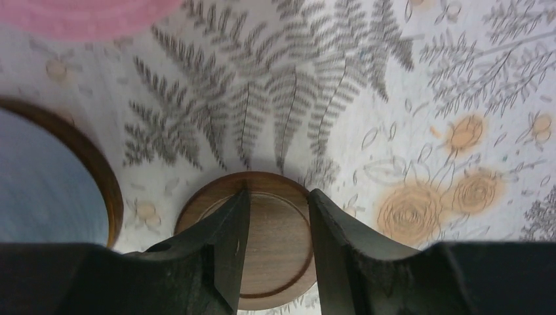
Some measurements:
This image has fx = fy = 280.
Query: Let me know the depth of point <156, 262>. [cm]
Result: 4.4 centimeters, roughly.
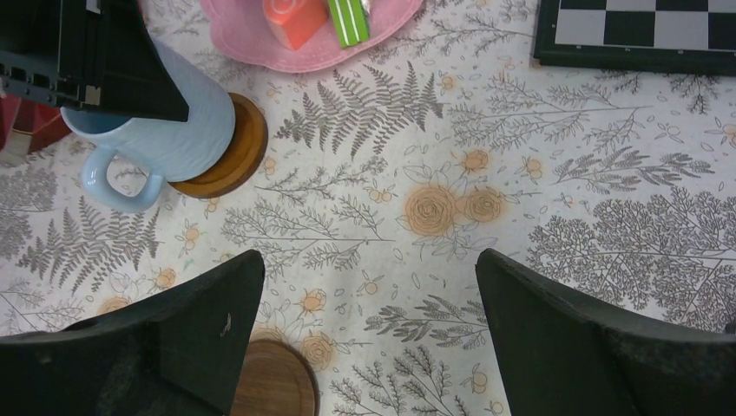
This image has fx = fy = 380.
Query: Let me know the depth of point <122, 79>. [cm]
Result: 22.6 centimeters, roughly.
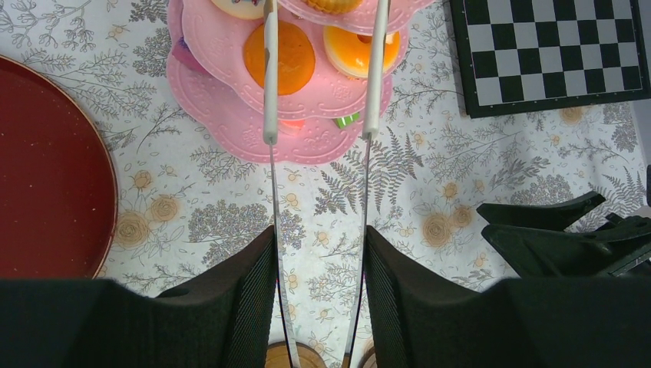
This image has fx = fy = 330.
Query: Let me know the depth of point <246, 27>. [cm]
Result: 27.8 centimeters, roughly.
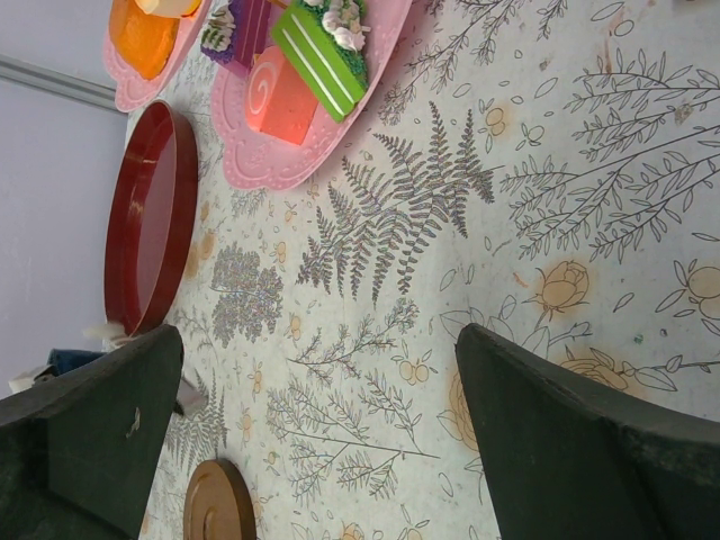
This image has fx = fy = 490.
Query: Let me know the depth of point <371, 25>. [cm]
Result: 29.1 centimeters, roughly.
